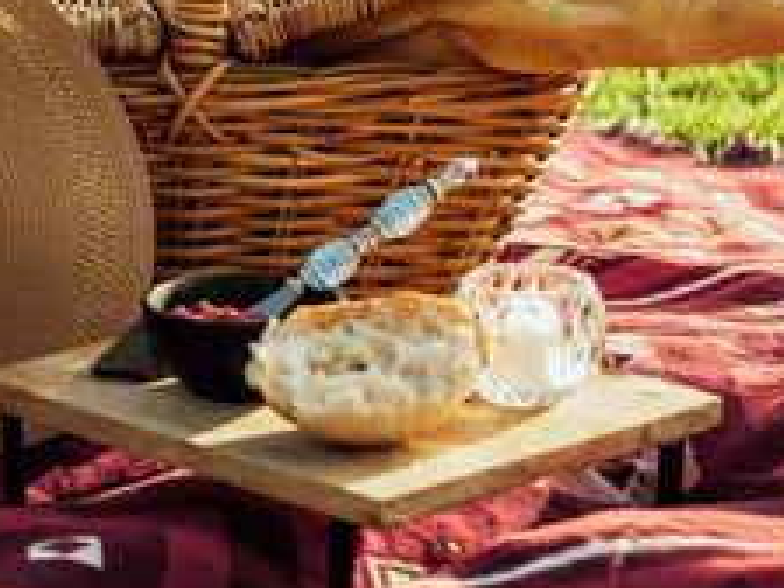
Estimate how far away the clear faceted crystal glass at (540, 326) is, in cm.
253.7
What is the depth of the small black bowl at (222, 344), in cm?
251.2
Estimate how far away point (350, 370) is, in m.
2.375
